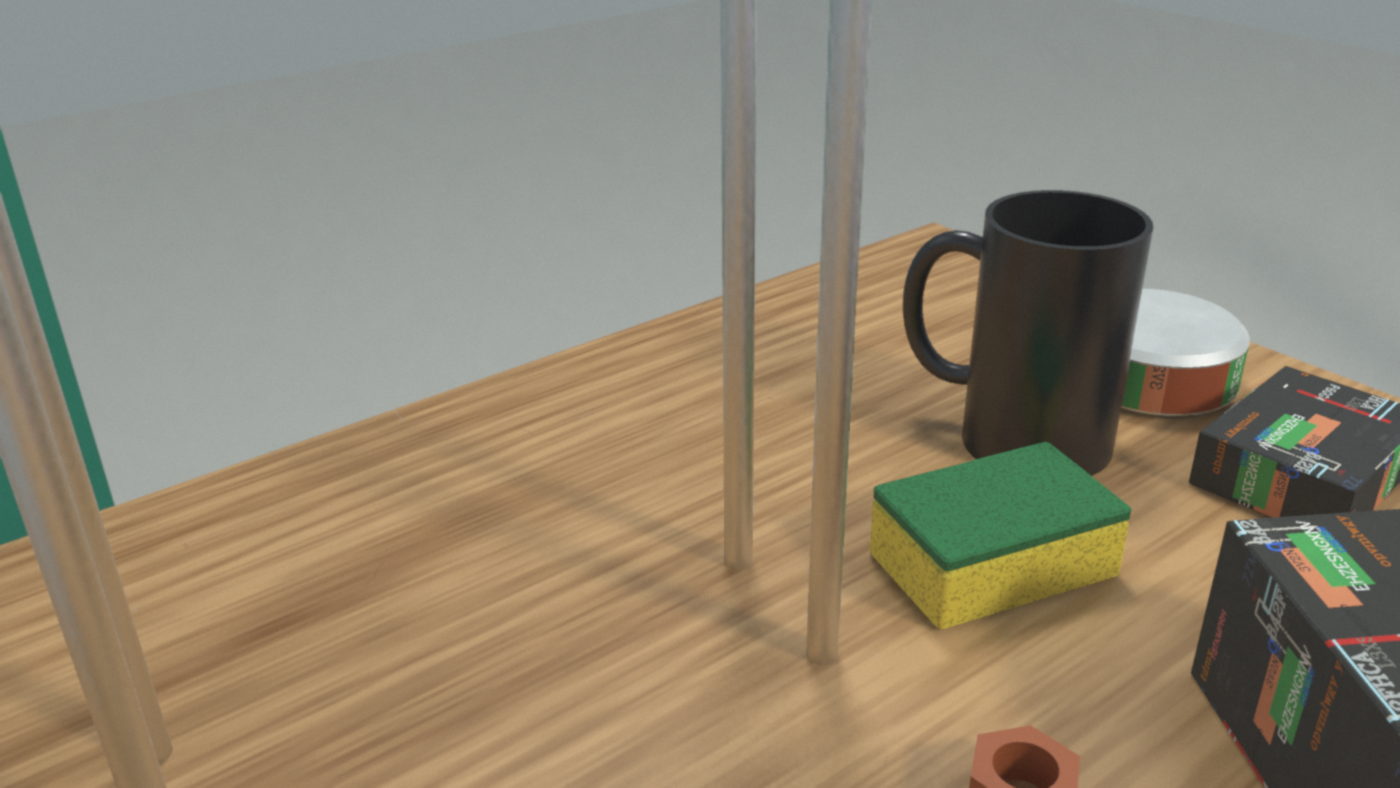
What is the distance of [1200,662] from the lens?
43.6 centimetres

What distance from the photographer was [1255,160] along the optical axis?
361.1cm

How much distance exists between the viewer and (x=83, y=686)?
12.62 inches

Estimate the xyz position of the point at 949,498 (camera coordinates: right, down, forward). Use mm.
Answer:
(99, 41, 485)

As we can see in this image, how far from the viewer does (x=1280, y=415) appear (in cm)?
54.9

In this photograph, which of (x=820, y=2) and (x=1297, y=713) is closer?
(x=1297, y=713)

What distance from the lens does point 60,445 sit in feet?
1.158

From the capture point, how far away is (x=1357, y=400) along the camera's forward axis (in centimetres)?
55.9

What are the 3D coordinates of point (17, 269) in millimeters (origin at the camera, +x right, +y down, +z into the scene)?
(-183, -33, 329)

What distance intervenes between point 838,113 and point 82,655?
0.820ft

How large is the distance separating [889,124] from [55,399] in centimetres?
381.4

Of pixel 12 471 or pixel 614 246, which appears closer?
pixel 12 471

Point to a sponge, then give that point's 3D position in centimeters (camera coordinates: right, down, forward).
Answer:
(997, 533), at (11.3, 5.3, 46.4)

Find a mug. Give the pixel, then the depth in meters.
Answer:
(1043, 321), 0.519 meters

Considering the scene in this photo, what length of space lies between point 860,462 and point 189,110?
4.223 meters

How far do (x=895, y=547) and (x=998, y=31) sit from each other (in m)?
4.972

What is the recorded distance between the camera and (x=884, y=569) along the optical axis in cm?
50.1

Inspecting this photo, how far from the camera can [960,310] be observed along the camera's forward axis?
0.713 meters

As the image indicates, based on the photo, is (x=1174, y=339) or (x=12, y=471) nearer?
(x=12, y=471)
